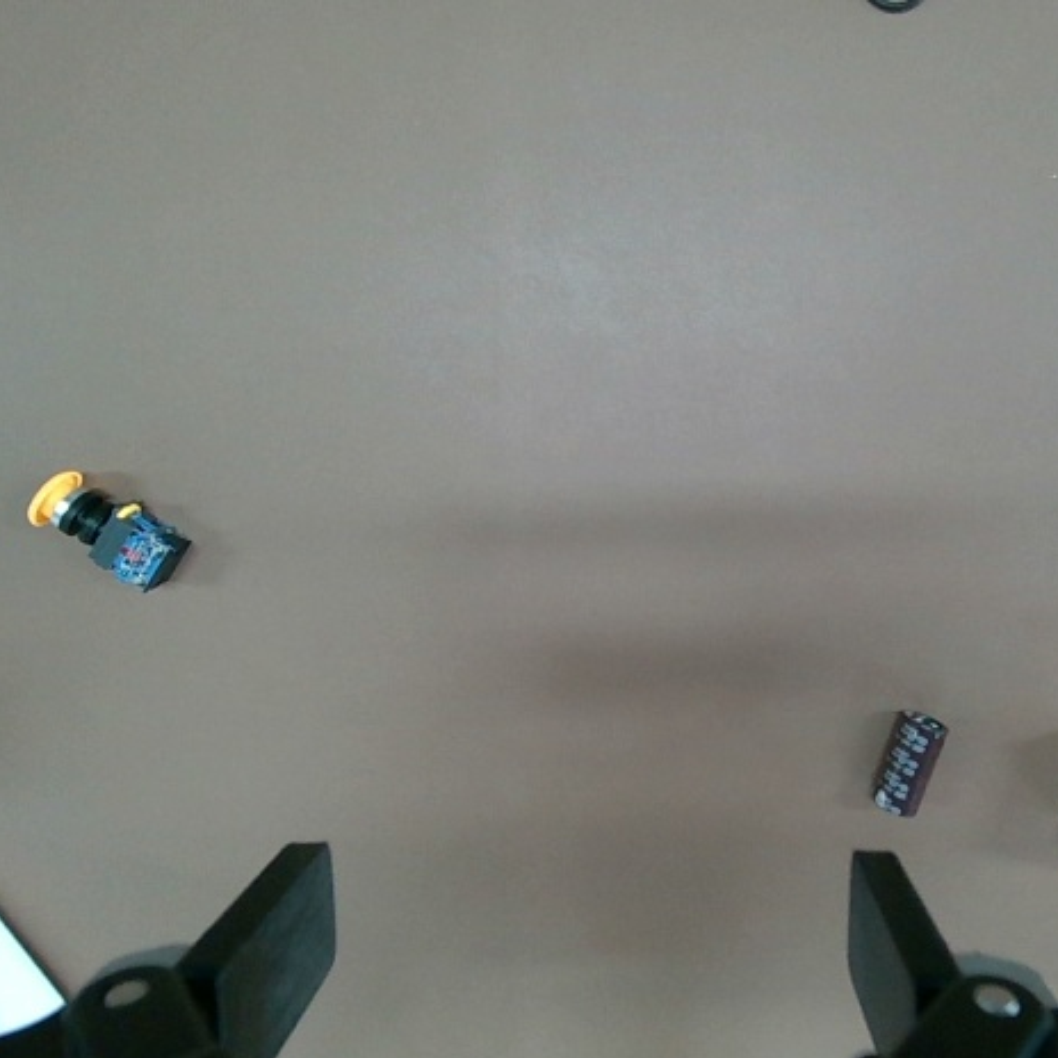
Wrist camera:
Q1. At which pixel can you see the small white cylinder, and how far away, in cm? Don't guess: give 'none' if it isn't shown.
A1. none

